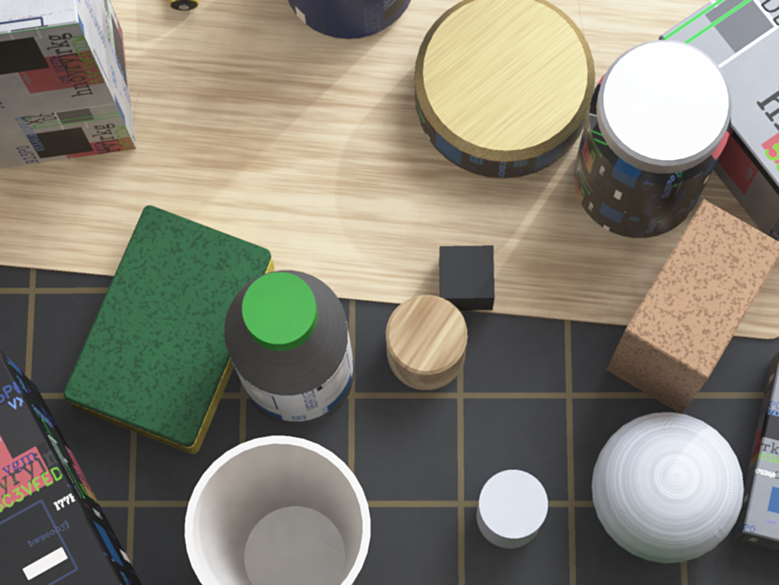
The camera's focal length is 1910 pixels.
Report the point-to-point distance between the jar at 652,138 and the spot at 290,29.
21.8 cm.

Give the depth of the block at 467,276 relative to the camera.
88.2 cm.

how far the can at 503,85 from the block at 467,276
9.2 cm.

